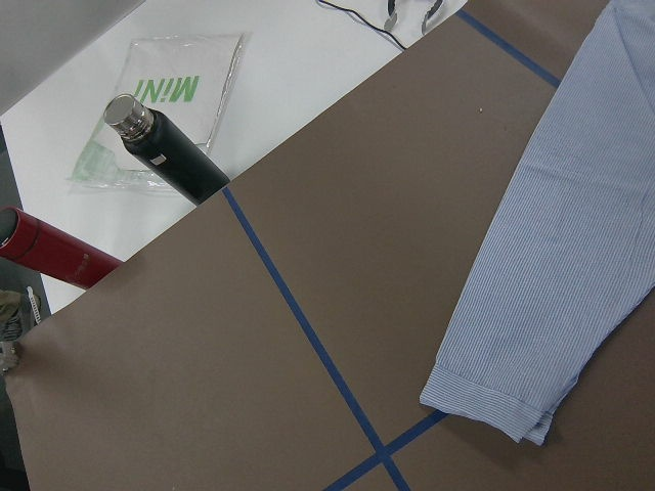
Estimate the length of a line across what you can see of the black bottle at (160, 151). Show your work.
Physical span ~ 6.8 cm
Opposite edges: (147, 166), (181, 130)
Span in the image = sqrt((181 - 147)**2 + (166 - 130)**2) = 50 px
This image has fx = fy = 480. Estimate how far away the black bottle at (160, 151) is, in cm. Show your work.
Depth = focal length * physical span / span in the image = 480 * 6.8 / 50 = 65.3 cm
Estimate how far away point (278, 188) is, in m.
0.631
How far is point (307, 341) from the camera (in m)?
0.537
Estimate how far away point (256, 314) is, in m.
0.571
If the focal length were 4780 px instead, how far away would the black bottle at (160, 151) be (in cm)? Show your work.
Depth = focal length * physical span / span in the image = 4780 * 6.8 / 50 = 650.1 cm
